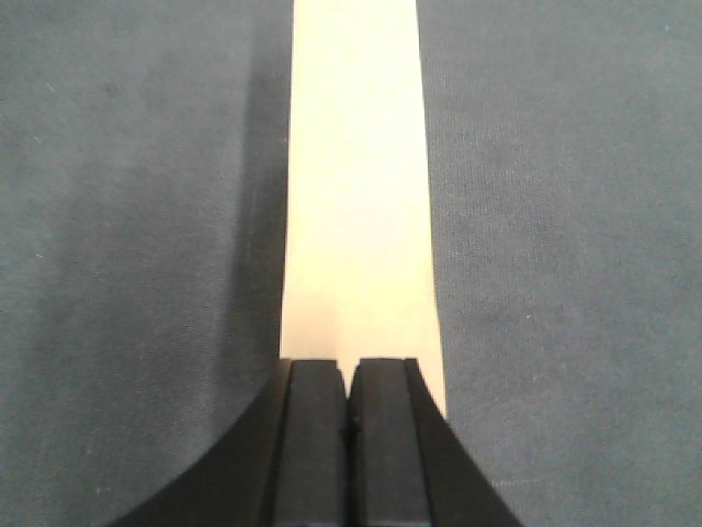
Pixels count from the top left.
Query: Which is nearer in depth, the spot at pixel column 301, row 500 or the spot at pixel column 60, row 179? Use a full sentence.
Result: Measured from the camera, the closer of the spot at pixel column 301, row 500 and the spot at pixel column 60, row 179 is the spot at pixel column 301, row 500.
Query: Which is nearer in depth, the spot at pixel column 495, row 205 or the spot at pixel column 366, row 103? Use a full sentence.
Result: Measured from the camera, the closer of the spot at pixel column 495, row 205 and the spot at pixel column 366, row 103 is the spot at pixel column 366, row 103.
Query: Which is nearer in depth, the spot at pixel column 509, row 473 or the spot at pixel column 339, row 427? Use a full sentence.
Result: Measured from the camera, the closer of the spot at pixel column 509, row 473 and the spot at pixel column 339, row 427 is the spot at pixel column 339, row 427.
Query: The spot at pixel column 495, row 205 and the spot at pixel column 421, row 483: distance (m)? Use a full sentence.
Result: The distance of the spot at pixel column 495, row 205 from the spot at pixel column 421, row 483 is about 0.319 metres.
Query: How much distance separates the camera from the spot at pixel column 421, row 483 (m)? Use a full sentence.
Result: The spot at pixel column 421, row 483 sits 0.076 metres from the camera.
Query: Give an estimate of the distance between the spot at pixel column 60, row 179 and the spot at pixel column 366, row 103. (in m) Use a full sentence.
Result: The estimated distance from the spot at pixel column 366, row 103 to the spot at pixel column 60, row 179 is 0.263 metres.
